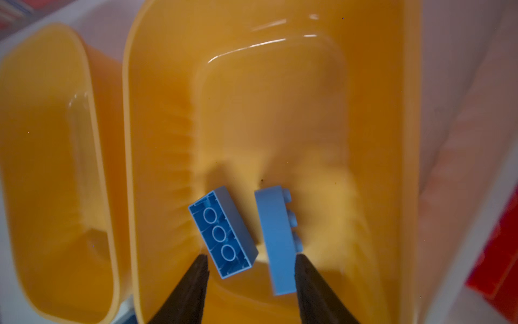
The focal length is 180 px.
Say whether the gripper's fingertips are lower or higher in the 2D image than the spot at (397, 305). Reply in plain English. In the 2D image, the gripper's fingertips appear higher than the spot at (397, 305).
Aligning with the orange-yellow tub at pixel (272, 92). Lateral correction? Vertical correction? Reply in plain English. Relative to where the gripper currently aims, the orange-yellow tub at pixel (272, 92) lies 0.021 m to the right and 0.067 m up.
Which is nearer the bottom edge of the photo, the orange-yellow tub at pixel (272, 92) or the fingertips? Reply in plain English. The fingertips are nearer the bottom of the photo than the orange-yellow tub at pixel (272, 92).
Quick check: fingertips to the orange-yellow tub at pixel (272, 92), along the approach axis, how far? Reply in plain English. Looking down the gripper's axis, the fingertips are behind the orange-yellow tub at pixel (272, 92) by 0.098 m.
